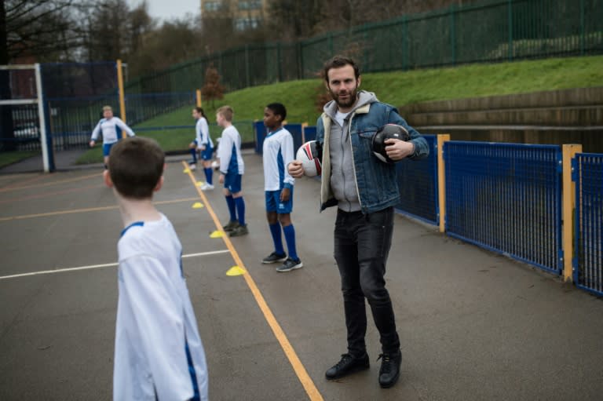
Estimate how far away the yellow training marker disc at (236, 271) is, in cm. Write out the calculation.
Edges: (225, 273), (244, 270)
True span ≈ 24.3 cm
Apparent span = √((244 - 225)² + (273 - 270)²) = 19 px
Focal length ≈ 620 px
Depth = focal length · true span / apparent span = 620 · 24.3 / 19 = 792.9 cm
